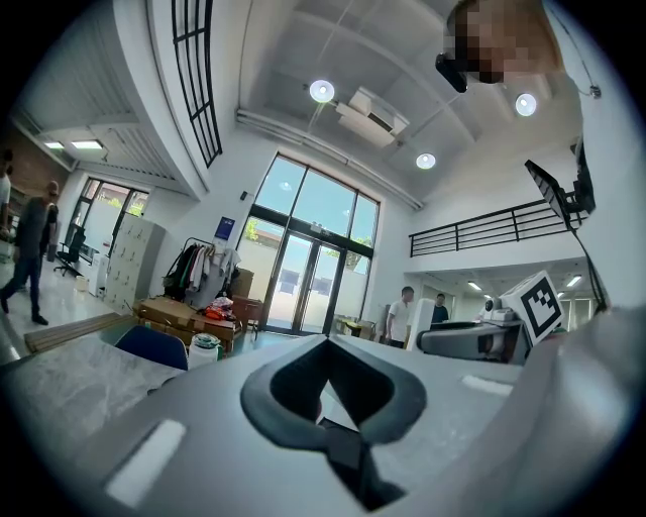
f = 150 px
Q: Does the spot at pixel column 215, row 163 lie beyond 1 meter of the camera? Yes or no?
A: Yes.
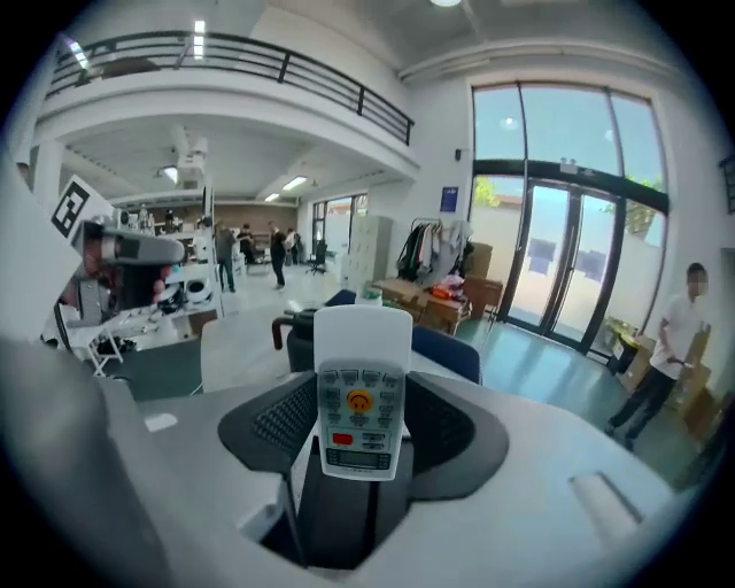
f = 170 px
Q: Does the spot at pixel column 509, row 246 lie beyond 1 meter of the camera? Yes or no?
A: Yes.
